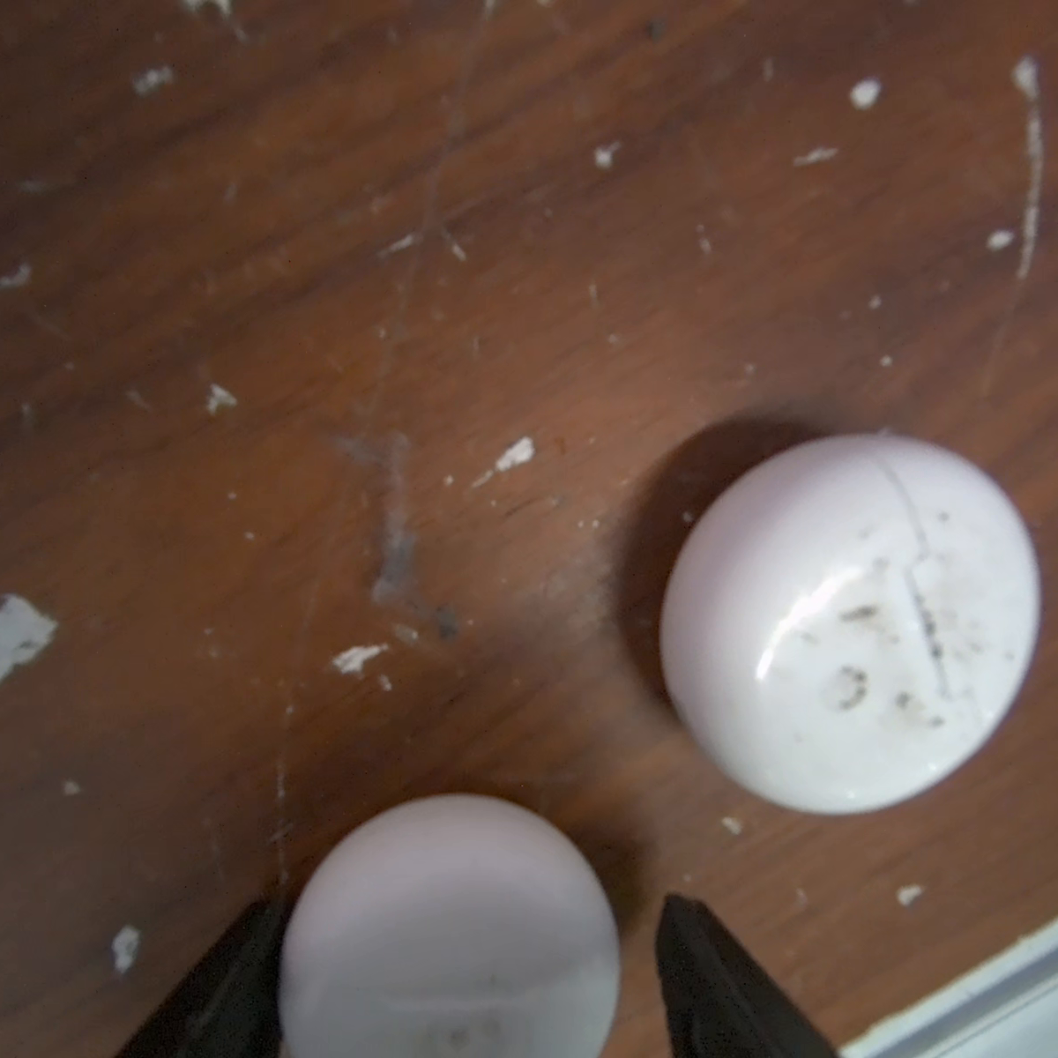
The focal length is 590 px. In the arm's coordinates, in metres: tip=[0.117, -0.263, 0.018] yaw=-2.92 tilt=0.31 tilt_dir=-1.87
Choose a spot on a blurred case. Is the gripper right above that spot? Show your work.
Blurred case: at (448, 926)
Where the gripper would land: (469, 903)
Error right in the picture ≈ -0.005 m
Error up in the picture ≈ 0.010 m, ignoring height (the point only appears below the landing spot because of the viewpoint)
Picture right, in the arm's axes = (cos(yaw), sin(yaw)) = (cos(-2.92), sin(-2.92)) = (-0.976, -0.220)
Picture up, in the arm's axes = (-sin(yaw), cos(yaw)) = (0.220, -0.976)
Move = error right × picture right + error up × picture up = -0.005 × (-0.976, -0.220) + 0.010 × (0.220, -0.976) = (0.007, -0.009) m
Goal = tip + move = (0.117, -0.263) + (0.007, -0.009) = (0.124, -0.272) m
Distance to move = √(0.007² + (-0.009)²) = 0.011 m
Lined up (within 0.02 m)? 0.011 < 0.02, so yes
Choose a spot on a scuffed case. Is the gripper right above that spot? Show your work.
Scuffed case: at (849, 623)
Where the gripper would land: (469, 903)
Error right in the picture ≈ 0.044 m
Error up in the picture ≈ 0.048 m
Picture right, in the arm's axes = (cos(yaw), sin(yaw)) = (cos(-2.92), sin(-2.92)) = (-0.976, -0.220)
Picture up, in the arm's axes = (-sin(yaw), cos(yaw)) = (0.220, -0.976)
Move = error right × picture right + error up × picture up = 0.044 × (-0.976, -0.220) + 0.048 × (0.220, -0.976) = (-0.032, -0.057) m
Goal = tip + move = (0.117, -0.263) + (-0.032, -0.057) = (0.085, -0.320) m
Distance to move = √((-0.032)² + (-0.057)²) = 0.065 m
Lined up (within 0.02 m)? 0.065 ≥ 0.02, so no
